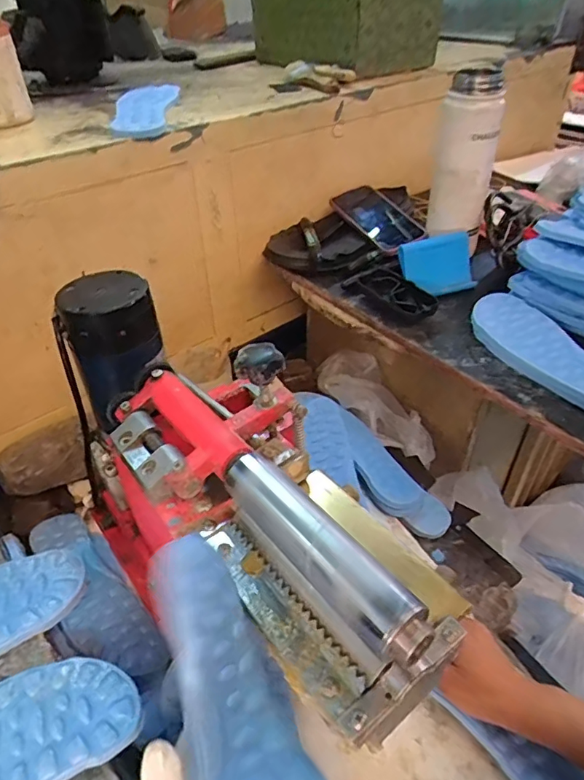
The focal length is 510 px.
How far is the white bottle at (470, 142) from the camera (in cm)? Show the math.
Edge pixels: (482, 67), (449, 232)
Real size ≈ 22.5 cm
Size in pixels = √((482 − 449)² + (232 − 67)²) = 168 px
Distance from the camera = focal length × real size ÷ size in pixels = 510 × 22.5 ÷ 168 = 68.3 cm
